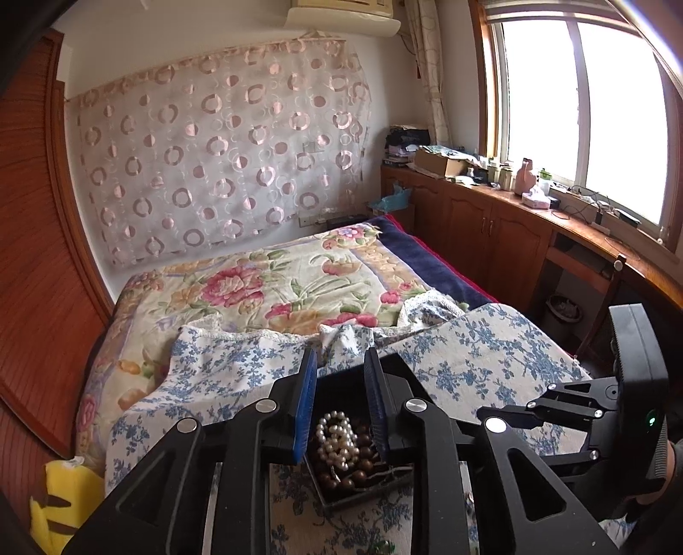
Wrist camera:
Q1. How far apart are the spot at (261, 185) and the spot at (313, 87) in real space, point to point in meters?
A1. Roughly 0.86 meters.

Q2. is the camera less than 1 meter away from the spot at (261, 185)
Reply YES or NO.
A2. NO.

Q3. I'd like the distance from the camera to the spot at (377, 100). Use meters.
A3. Roughly 1.72 meters.

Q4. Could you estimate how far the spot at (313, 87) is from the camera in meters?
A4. Roughly 1.49 meters.

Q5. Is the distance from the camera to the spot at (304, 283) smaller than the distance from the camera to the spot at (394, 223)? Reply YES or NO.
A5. YES.

